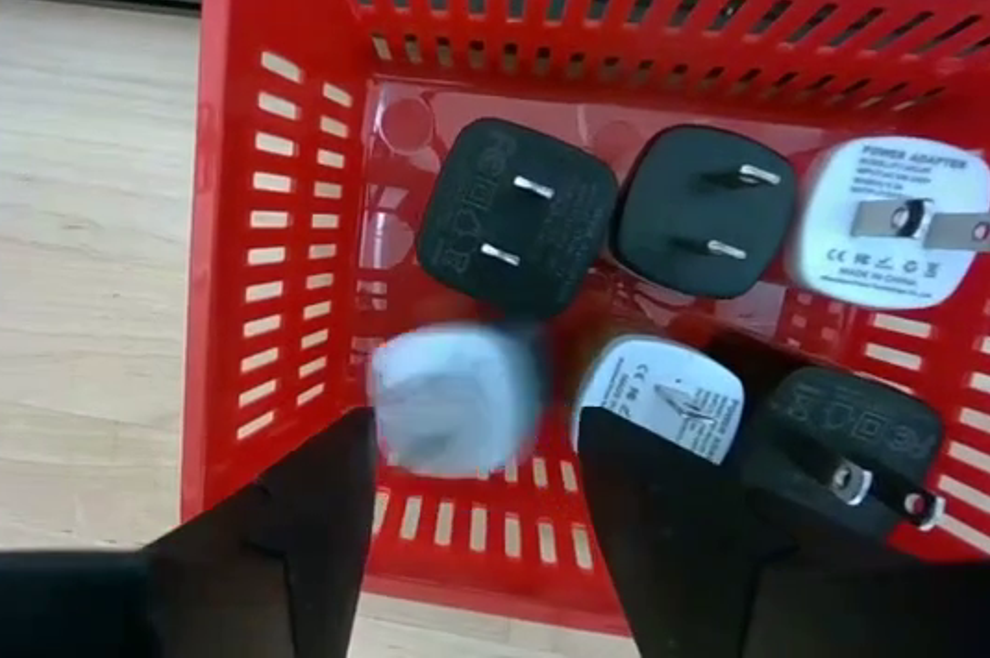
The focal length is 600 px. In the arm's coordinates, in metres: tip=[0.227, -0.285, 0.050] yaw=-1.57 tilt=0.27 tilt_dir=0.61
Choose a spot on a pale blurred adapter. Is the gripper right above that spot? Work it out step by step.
Pale blurred adapter: pixel (457, 400)
Spot straight below the gripper: (477, 433)
Gap right in the image ≈ -0.003 m
Gap up in the image ≈ 0.006 m
Image right, in the arm's axes = (cos(yaw), sin(yaw)) = (cos(-1.57), sin(-1.57)) = (0.001, -1.000)
Image up, in the arm's axes = (-sin(yaw), cos(yaw)) = (1.000, 0.001)
Move = gap right × image right + gap up × image up = -0.003 × (0.001, -1.000) + 0.006 × (1.000, 0.001) = (0.006, 0.003) m
Goal = tip + move = (0.227, -0.285) + (0.006, 0.003) = (0.233, -0.282) m
Length of the move = √(0.006² + 0.003²) = 0.007 m
Lined up (within 0.02 m)? 0.007 < 0.02, so yes
